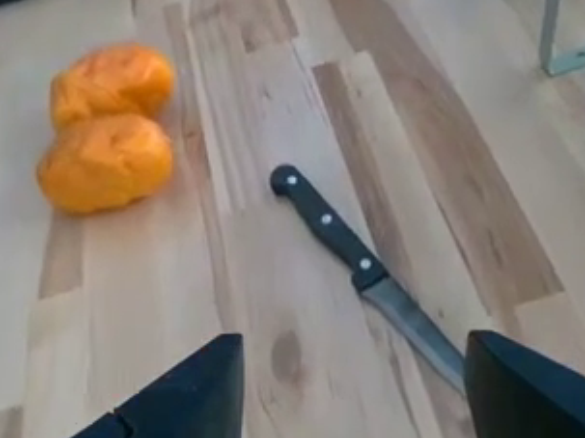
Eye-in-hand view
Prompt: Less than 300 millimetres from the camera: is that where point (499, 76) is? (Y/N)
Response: N

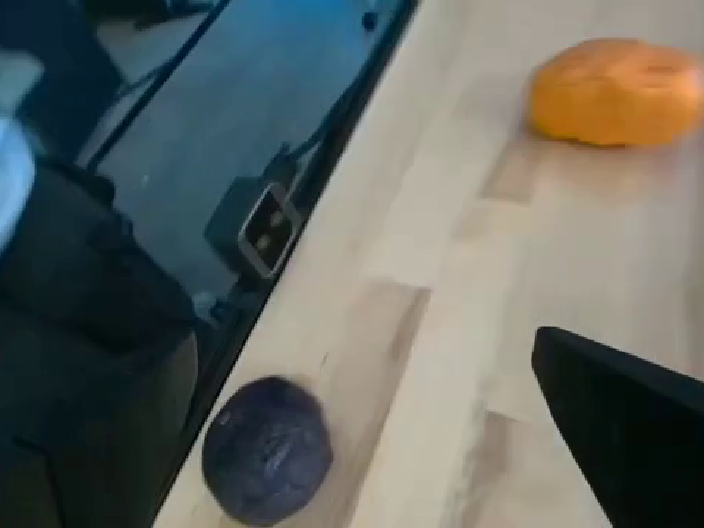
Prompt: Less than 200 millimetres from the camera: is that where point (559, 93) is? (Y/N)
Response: N

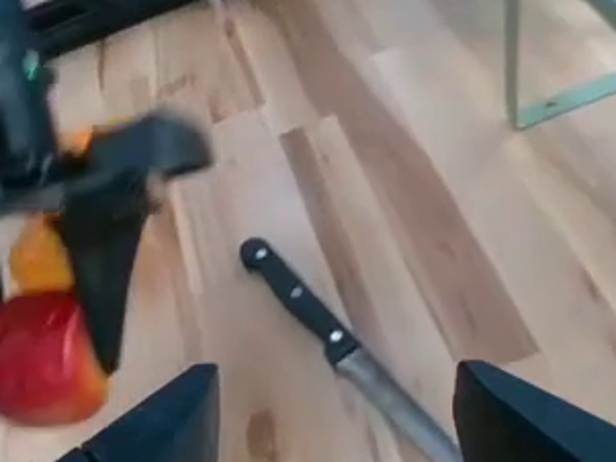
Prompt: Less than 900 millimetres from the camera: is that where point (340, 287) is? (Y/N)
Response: Y

